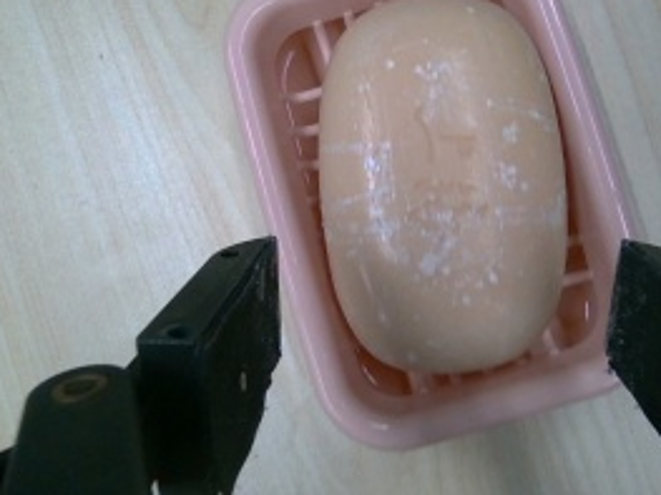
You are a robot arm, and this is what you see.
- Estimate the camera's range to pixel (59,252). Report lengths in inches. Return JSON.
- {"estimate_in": 7.1}
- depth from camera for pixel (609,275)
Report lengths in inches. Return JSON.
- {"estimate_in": 5.1}
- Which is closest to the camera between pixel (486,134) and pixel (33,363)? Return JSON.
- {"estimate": "pixel (486,134)"}
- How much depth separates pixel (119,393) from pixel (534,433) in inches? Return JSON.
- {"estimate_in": 3.5}
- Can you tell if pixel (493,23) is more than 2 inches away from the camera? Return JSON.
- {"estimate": true}
